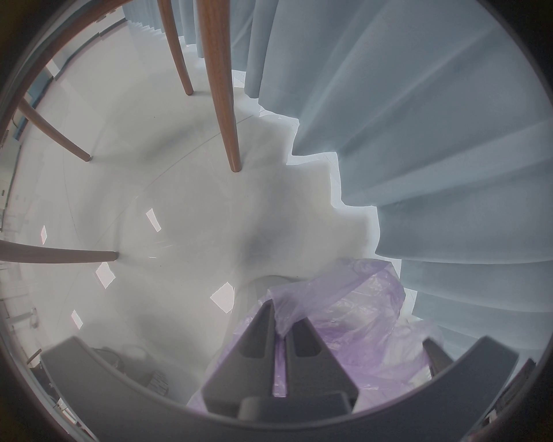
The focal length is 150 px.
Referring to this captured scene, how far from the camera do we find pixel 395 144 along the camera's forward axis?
212mm

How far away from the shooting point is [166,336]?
27.3 cm

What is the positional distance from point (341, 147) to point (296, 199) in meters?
0.194

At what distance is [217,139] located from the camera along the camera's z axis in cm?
36.2

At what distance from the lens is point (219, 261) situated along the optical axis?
333 millimetres

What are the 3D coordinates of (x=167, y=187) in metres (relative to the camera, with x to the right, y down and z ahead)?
(-0.277, -0.087, 0.322)

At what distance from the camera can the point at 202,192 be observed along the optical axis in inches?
13.46

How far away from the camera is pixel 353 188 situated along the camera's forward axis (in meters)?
0.345

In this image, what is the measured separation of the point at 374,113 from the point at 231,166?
0.330 meters

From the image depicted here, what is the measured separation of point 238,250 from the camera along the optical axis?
0.346m

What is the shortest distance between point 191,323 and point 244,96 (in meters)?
0.684

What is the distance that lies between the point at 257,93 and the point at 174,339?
2.285 feet

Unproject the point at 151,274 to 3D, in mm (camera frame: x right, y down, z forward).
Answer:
(-311, 132, 291)

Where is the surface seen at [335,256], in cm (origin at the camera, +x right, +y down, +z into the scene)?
(16.5, 9.7, 39.2)

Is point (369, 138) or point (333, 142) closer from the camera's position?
point (369, 138)

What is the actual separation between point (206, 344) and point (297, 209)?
0.433 m

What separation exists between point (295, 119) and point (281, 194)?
10.34 inches

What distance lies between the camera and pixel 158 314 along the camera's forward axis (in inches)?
10.98

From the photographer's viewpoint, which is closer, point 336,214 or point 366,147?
point 366,147

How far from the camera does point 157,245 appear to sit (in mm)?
304
